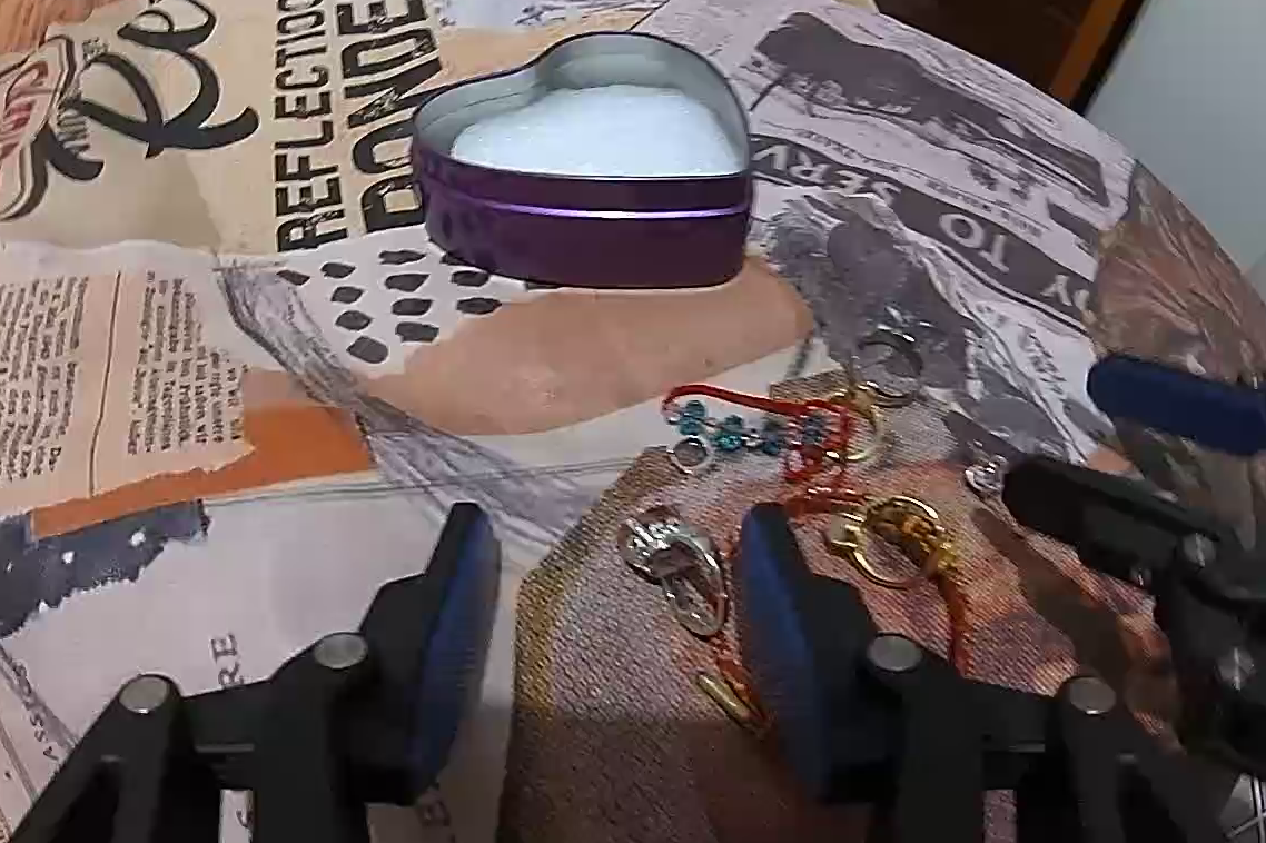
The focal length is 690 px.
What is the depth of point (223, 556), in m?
0.104
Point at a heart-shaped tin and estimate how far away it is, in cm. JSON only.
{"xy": [584, 156], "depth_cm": 19.0}
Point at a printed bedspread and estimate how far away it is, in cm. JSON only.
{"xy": [150, 346], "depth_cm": 13.8}
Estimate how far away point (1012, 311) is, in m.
0.186
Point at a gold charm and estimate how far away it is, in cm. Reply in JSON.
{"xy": [897, 529], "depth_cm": 14.0}
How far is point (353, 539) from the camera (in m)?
0.116
